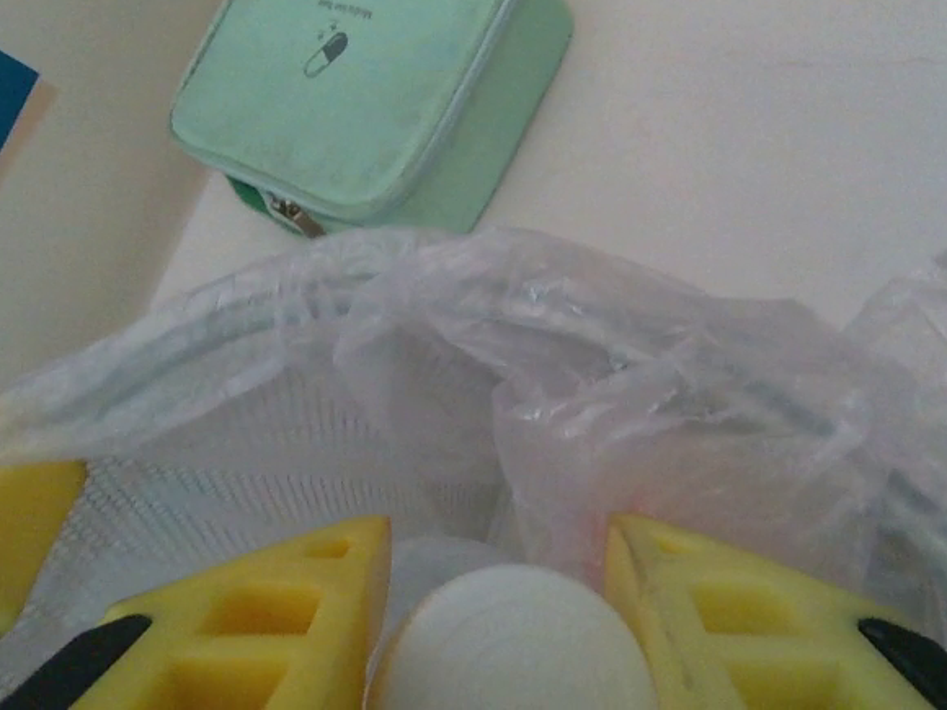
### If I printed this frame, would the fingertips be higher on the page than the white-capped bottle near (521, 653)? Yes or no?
Yes

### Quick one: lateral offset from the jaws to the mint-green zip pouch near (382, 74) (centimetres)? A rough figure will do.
Left 8 cm

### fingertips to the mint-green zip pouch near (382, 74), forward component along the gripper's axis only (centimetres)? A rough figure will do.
37 cm

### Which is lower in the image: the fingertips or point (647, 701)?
Point (647, 701)

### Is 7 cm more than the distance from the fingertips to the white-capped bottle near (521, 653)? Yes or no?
Yes

